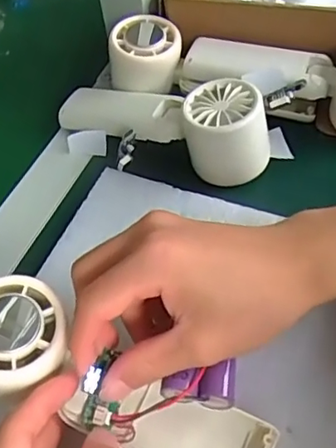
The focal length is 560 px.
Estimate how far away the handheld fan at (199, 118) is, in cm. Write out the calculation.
Edges: (59, 126), (265, 113)
True size ≈ 15.1 cm
Apparent size = sqrt((265 - 59)^2 + (126 - 113)^2) = 206 px
Depth = focal length * true size / apparent size = 560 * 15.1 / 206 = 41.0 cm
